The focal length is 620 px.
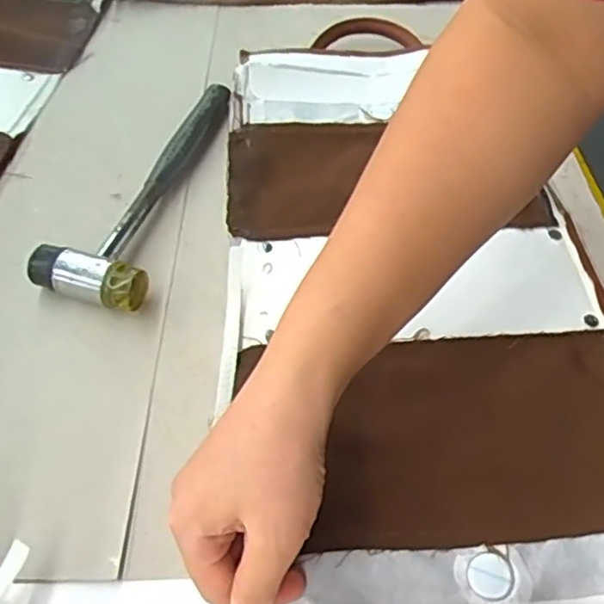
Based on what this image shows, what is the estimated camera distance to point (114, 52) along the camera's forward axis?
58.2cm

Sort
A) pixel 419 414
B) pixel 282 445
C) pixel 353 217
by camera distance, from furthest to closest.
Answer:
1. pixel 419 414
2. pixel 353 217
3. pixel 282 445

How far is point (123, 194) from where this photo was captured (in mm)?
458

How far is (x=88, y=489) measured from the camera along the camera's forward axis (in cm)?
31.6

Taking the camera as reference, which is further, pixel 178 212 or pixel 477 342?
pixel 178 212

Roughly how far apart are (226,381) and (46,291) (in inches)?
5.32

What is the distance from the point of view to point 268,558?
0.240m

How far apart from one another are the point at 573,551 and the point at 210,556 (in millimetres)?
172

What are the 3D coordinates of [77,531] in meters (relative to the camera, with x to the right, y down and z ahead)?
(-0.109, 0.111, 0.303)

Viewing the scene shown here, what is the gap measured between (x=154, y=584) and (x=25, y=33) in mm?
516

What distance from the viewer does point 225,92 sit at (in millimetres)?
515

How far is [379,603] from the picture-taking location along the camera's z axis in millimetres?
282

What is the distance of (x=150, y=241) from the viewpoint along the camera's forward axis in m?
0.431

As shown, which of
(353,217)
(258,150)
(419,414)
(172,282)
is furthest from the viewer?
(258,150)

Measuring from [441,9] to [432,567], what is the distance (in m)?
0.551

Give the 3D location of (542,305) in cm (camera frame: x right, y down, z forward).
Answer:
(15.1, 0.2, 39.2)

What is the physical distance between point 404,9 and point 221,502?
21.74 inches

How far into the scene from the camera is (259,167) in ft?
1.542

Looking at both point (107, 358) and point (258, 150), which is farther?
point (258, 150)

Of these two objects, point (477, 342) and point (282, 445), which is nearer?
point (282, 445)

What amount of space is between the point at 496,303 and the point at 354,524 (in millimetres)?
169

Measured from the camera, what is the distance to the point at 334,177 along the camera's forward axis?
1.530ft

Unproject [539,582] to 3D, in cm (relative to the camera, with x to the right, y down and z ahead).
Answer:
(11.0, 13.0, 28.9)
